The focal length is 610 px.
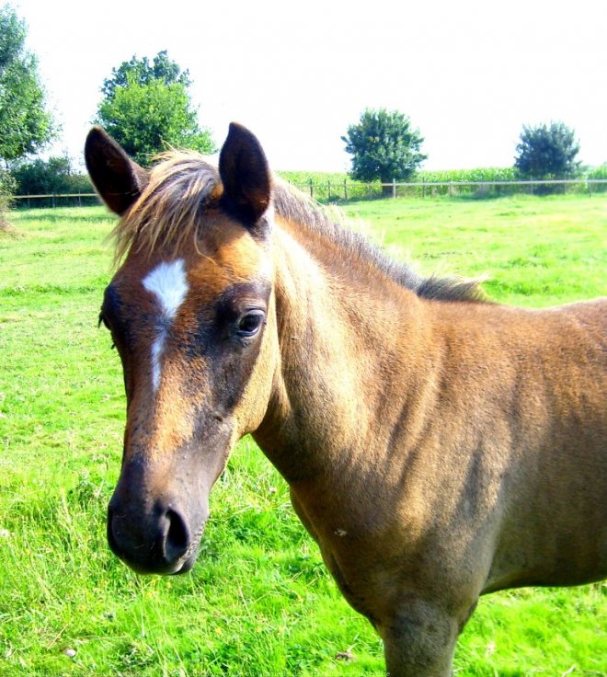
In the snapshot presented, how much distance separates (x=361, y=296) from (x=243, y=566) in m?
2.33

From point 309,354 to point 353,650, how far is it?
6.84ft

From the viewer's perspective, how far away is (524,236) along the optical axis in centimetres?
1630

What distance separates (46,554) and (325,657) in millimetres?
1997

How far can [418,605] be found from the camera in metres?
2.38

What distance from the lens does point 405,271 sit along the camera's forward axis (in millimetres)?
2902

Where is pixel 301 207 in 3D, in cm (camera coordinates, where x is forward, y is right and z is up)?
(276, -1, 59)

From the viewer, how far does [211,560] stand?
4.16 metres

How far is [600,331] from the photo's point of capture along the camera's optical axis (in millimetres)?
2803

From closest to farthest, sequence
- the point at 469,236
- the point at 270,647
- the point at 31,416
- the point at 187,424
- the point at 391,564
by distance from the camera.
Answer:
the point at 187,424 → the point at 391,564 → the point at 270,647 → the point at 31,416 → the point at 469,236

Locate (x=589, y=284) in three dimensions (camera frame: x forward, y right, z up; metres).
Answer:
(10.35, 4.85, 0.91)

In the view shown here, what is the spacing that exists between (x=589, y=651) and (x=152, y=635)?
8.11 ft

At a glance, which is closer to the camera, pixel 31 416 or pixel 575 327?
pixel 575 327

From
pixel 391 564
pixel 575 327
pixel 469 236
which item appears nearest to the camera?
pixel 391 564

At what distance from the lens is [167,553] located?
1755 millimetres

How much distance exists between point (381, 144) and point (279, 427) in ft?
163

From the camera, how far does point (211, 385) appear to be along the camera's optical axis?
193 centimetres

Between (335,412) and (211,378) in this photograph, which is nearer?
(211,378)

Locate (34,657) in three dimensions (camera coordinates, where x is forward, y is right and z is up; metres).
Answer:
(3.52, -1.55, -1.84)

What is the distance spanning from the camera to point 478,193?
34500 mm

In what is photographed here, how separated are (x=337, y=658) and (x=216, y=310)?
8.05 ft

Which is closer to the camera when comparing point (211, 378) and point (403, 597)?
point (211, 378)

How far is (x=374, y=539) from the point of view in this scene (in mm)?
2379
